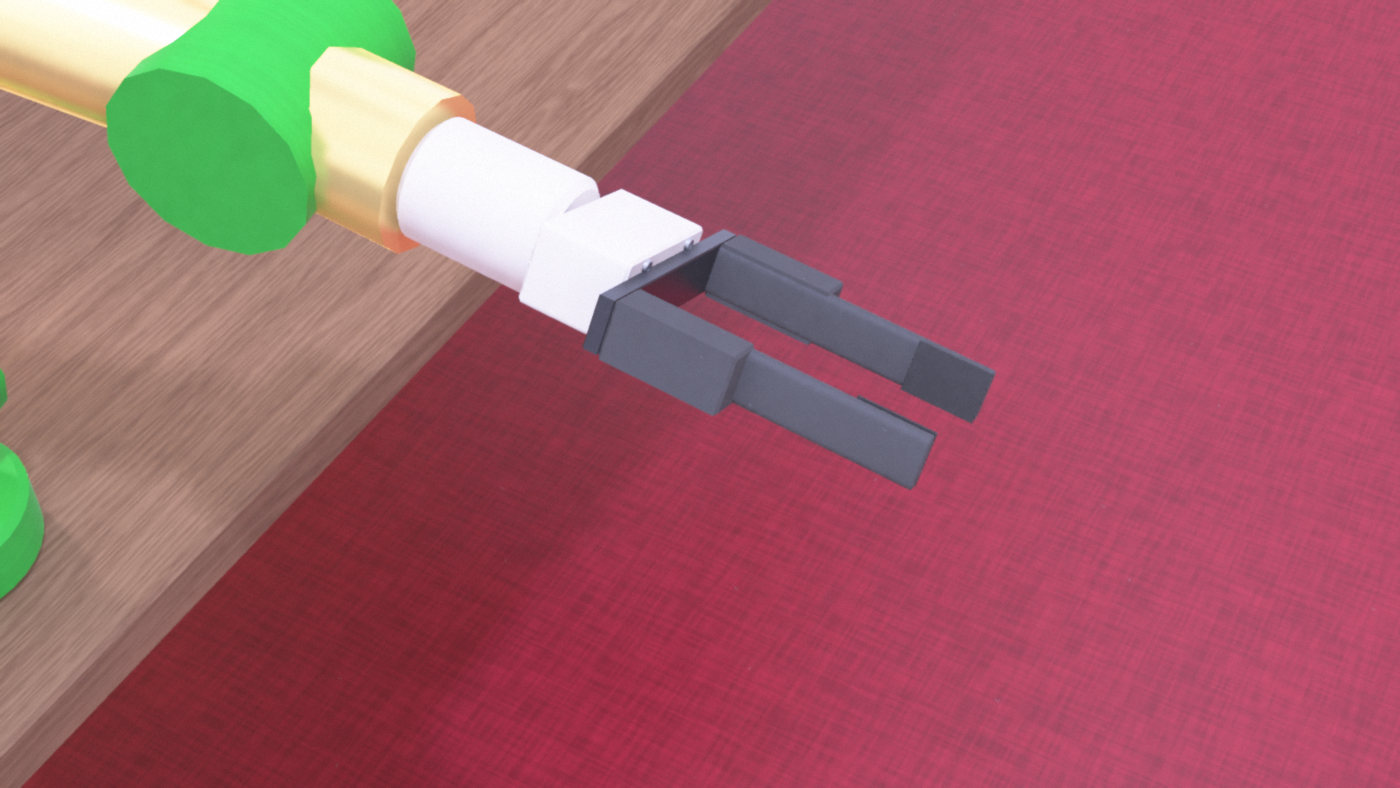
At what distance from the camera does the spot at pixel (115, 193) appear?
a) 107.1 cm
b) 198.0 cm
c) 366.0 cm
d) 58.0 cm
a) 107.1 cm
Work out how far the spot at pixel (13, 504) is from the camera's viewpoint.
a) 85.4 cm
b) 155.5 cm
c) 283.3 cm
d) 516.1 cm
a) 85.4 cm
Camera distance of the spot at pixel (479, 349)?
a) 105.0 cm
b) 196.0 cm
b) 196.0 cm
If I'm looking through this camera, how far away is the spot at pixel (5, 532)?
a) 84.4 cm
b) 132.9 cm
a) 84.4 cm
